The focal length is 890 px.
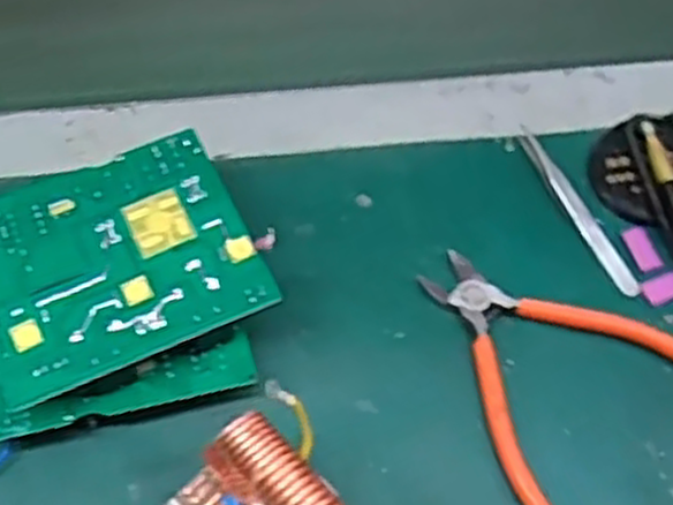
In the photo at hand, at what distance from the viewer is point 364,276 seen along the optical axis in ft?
1.591

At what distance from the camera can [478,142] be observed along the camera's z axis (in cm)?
52.0

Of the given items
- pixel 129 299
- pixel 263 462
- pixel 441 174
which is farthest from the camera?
pixel 441 174

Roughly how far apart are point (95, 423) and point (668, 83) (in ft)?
1.269

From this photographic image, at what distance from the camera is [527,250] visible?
0.495 metres

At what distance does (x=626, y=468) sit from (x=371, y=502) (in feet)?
0.411

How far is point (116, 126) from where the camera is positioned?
20.70 inches

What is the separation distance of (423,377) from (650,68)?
0.250 meters

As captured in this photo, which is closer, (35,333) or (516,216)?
(35,333)

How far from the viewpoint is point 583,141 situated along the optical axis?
524 millimetres

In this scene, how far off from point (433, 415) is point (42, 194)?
0.226 metres

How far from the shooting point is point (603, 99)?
54.6cm

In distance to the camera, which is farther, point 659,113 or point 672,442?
point 659,113

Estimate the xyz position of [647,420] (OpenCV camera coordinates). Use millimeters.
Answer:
(154, 83, 449)

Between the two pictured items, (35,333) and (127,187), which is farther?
(127,187)

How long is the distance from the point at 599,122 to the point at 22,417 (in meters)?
0.364

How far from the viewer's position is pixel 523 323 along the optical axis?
0.463m

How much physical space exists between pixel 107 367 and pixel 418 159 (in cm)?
21.6

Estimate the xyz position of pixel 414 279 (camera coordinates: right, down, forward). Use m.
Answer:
(0.042, 0.014, 0.479)

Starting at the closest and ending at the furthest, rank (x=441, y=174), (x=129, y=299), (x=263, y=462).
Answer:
(x=263, y=462), (x=129, y=299), (x=441, y=174)

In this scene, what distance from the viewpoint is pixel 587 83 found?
551 millimetres

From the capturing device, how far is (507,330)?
460 mm

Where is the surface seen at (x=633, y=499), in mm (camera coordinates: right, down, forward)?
(141, 117, 429)
